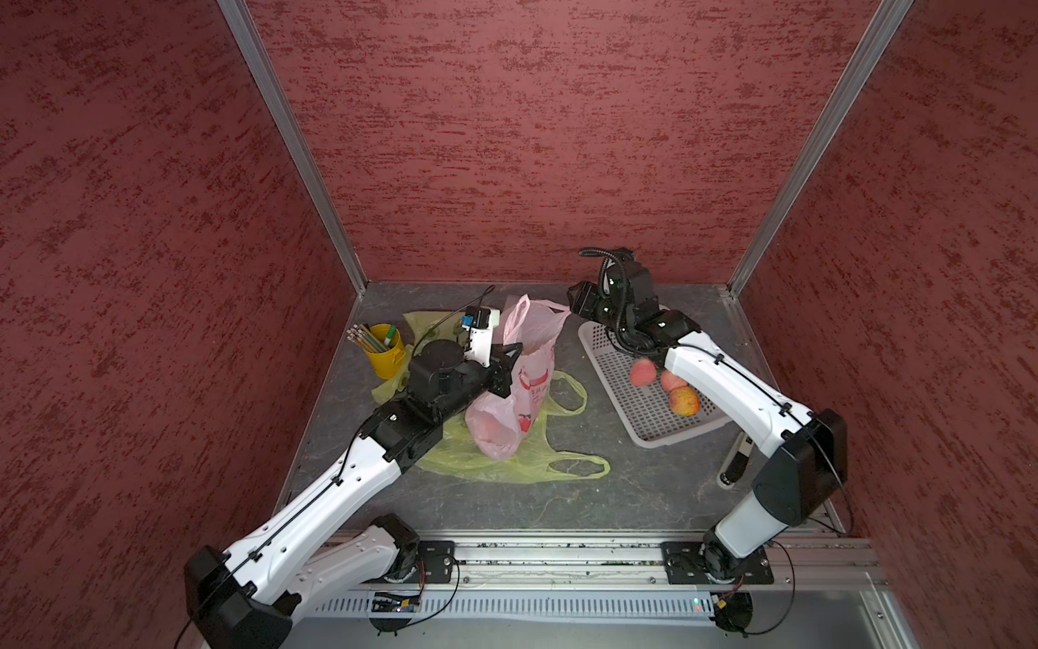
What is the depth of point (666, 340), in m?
0.561
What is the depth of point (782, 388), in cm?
105.9
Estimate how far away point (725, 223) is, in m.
1.094
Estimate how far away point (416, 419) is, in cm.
52.6
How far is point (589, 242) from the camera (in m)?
1.129
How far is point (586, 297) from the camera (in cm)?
71.3
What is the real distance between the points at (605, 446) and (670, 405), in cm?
19.2
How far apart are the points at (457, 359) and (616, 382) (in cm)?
59.5
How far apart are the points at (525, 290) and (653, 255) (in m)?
0.401
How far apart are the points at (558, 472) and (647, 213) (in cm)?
70.3
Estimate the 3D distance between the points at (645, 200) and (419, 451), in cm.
84.0
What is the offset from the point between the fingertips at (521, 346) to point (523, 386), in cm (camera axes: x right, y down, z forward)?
0.2, 7.6, 3.0
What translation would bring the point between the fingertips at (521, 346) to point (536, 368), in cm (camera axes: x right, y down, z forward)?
2.7, 4.6, 7.0
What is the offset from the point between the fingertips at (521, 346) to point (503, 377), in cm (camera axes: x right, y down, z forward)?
-2.5, 4.1, -9.7
